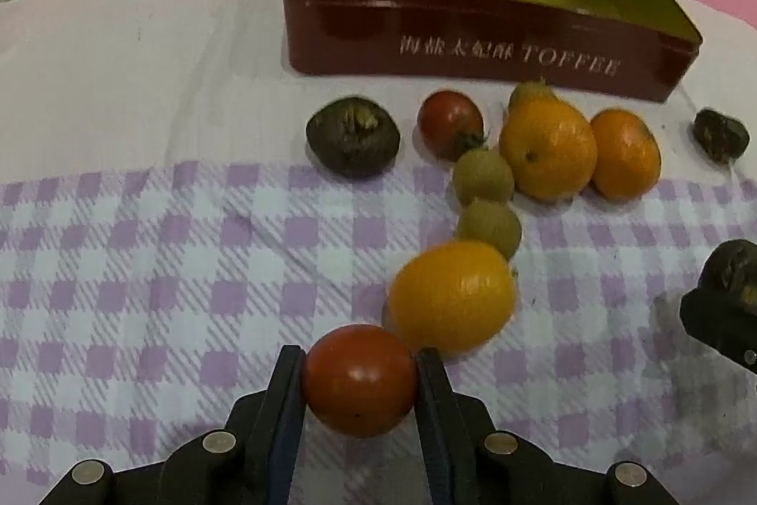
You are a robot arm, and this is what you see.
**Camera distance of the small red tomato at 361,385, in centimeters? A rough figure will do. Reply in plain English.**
The camera sees the small red tomato at 361,385 at a depth of 10 centimeters.

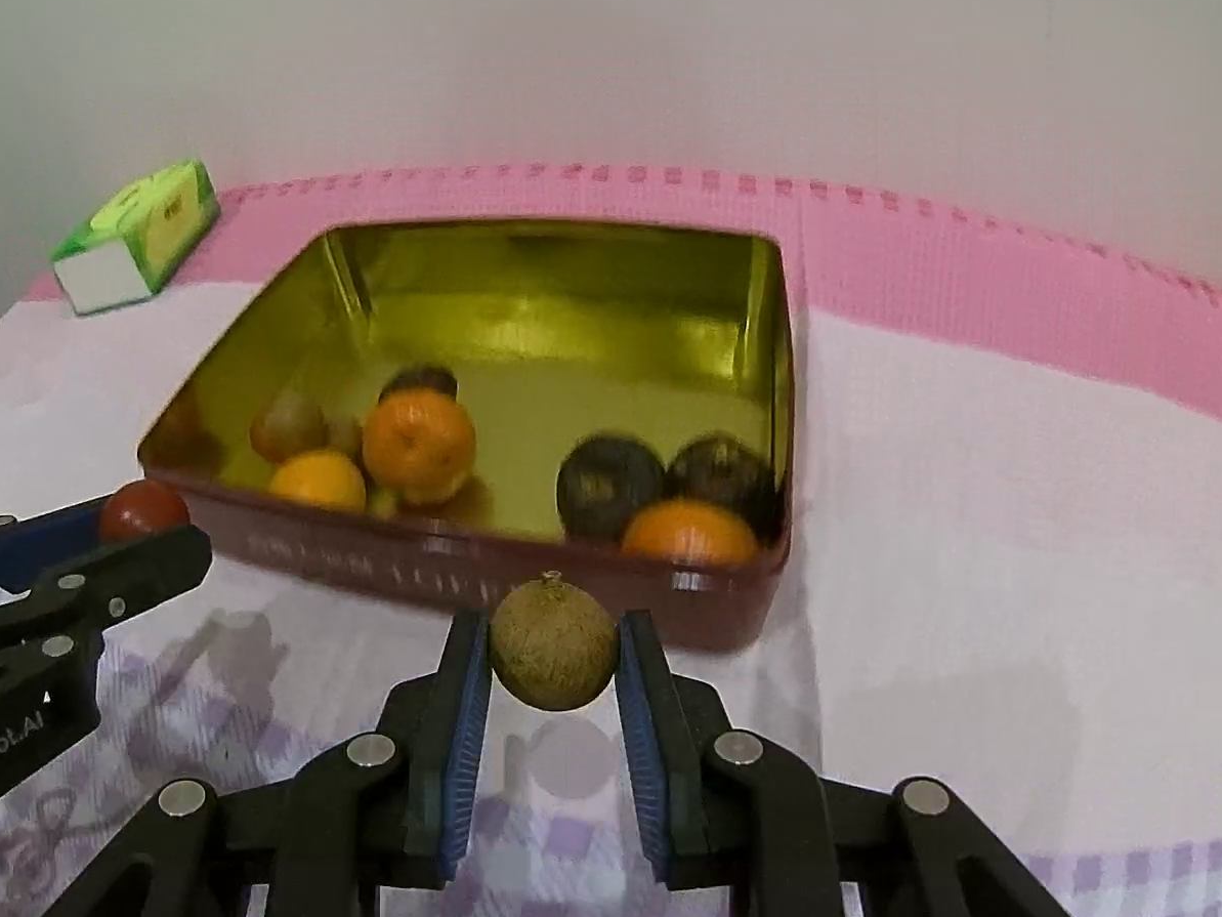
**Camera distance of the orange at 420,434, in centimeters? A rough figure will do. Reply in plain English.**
The camera sees the orange at 420,434 at a depth of 22 centimeters.

